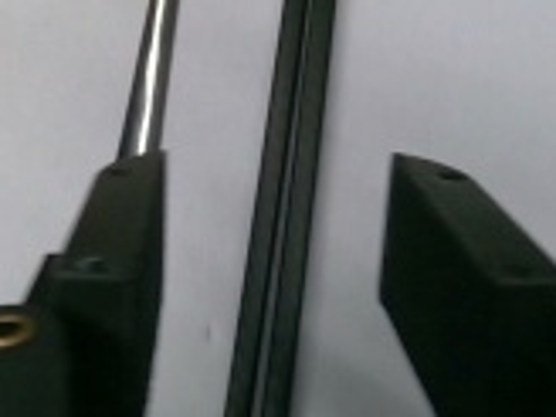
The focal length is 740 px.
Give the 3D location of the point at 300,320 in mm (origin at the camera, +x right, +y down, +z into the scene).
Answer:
(4, 21, 141)

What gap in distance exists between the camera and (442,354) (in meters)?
0.086

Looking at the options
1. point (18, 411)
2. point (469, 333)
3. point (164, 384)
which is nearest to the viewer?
point (18, 411)

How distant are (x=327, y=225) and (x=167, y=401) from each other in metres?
0.046

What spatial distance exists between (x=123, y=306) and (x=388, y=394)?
7.6 centimetres

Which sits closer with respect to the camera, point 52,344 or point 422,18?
point 52,344

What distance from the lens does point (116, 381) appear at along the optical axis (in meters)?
0.073

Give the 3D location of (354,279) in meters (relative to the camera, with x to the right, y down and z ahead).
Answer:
(0.014, 0.013, 0.145)

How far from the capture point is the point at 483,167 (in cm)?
15.4

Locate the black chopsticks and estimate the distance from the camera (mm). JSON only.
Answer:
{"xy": [303, 89], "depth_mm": 160}

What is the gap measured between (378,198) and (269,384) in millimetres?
43

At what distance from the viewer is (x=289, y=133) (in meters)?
0.156

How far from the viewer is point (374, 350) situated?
0.139 meters

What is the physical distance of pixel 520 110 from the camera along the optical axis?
0.158m

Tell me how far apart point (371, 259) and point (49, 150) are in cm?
7.1

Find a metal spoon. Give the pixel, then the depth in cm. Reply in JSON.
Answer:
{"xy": [164, 38], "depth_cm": 16.7}

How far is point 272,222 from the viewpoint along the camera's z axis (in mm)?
148

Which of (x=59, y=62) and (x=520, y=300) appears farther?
(x=59, y=62)

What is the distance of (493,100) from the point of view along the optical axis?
159mm
